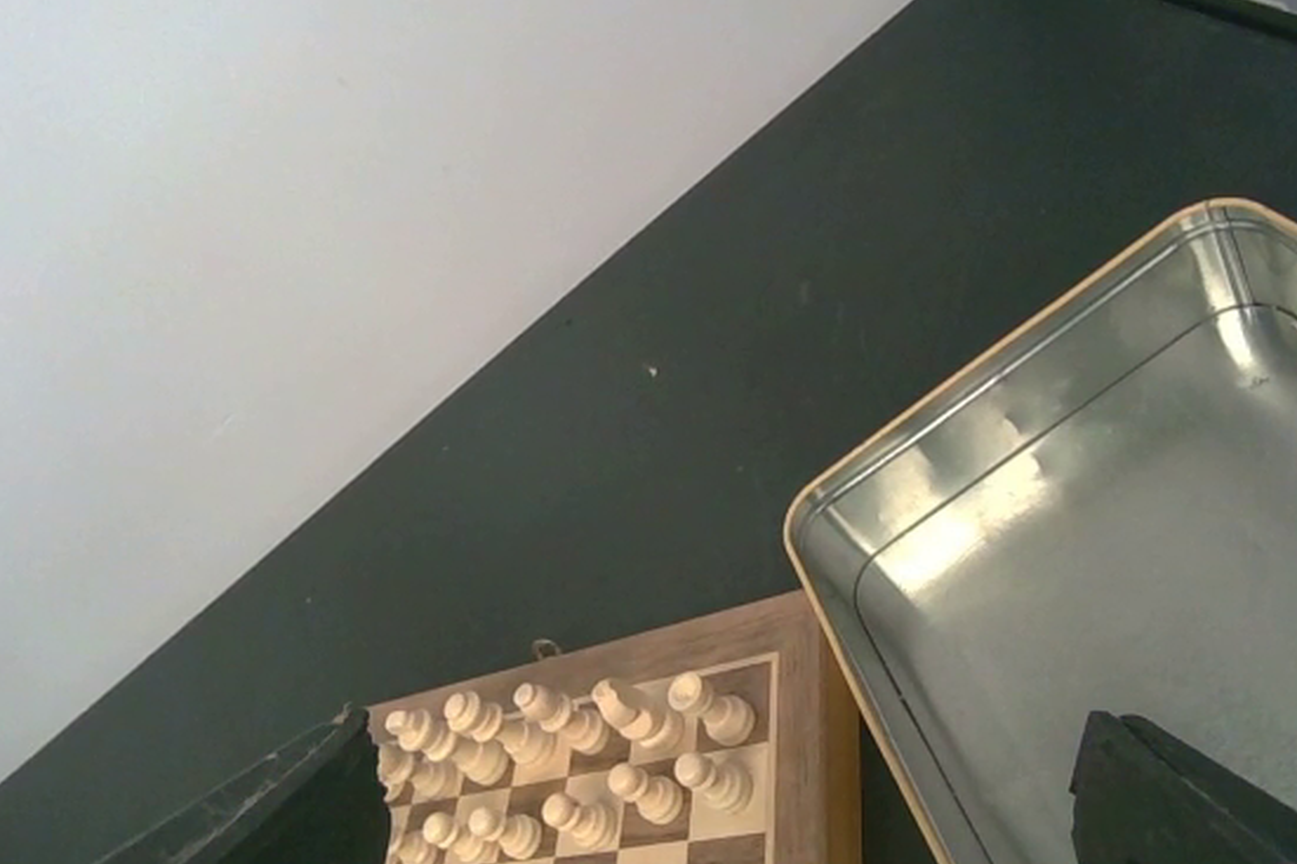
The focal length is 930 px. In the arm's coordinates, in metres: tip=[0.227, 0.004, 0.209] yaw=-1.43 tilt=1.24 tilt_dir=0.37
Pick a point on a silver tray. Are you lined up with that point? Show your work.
Silver tray: at (1178, 507)
Where the gripper would land, going straight down: below the image
Offset right in the image ≈ 0.044 m
Offset up in the image ≈ 0.147 m
Image right, in the arm's axes = (cos(yaw), sin(yaw)) = (cos(-1.43), sin(-1.43)) = (0.140, -0.990)
Image up, in the arm's axes = (-sin(yaw), cos(yaw)) = (0.990, 0.140)
Move = offset right × image right + offset up × image up = 0.044 × (0.140, -0.990) + 0.147 × (0.990, 0.140) = (0.152, -0.023) m
New position = tip + move = (0.227, 0.004) + (0.152, -0.023) = (0.379, -0.019) m
Distance to move = √(0.152² + (-0.023)²) = 0.154 m
Lined up (within 0.02 m)? 0.154 ≥ 0.02, so no
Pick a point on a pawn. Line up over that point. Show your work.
Pawn: at (723, 782)
Where the gripper would land, going straight down: below the image
Offset right in the image ≈ -0.114 m
Offset up in the image ≈ 0.079 m
Image right, in the arm's axes = (cos(yaw), sin(yaw)) = (cos(-1.43), sin(-1.43)) = (0.140, -0.990)
Image up, in the arm's axes = (-sin(yaw), cos(yaw)) = (0.990, 0.140)
Move = offset right × image right + offset up × image up = -0.114 × (0.140, -0.990) + 0.079 × (0.990, 0.140) = (0.062, 0.124) m
New position = tip + move = (0.227, 0.004) + (0.062, 0.124) = (0.289, 0.128) m
Distance to move = √(0.062² + 0.124²) = 0.139 m
Lined up before the move (within 0.02 m)? 0.139 ≥ 0.02, so no
